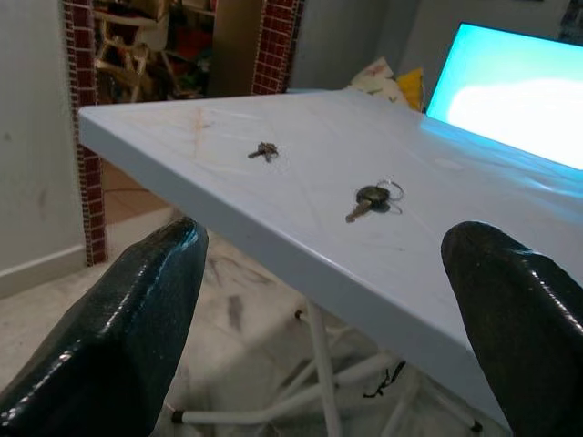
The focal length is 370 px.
(1) The black-headed key located at <371, 199> — depth?
Solution: 379 millimeters
(2) Depth of the small key located at <265, 151> from the viewer?
Solution: 448 millimeters
(3) Of point <57, 198> and point <162, 385>, which lies nearer to the camera?
Solution: point <162, 385>
(4) How far away does point <413, 320> sit from the point where this was shot?
Solution: 253 millimeters
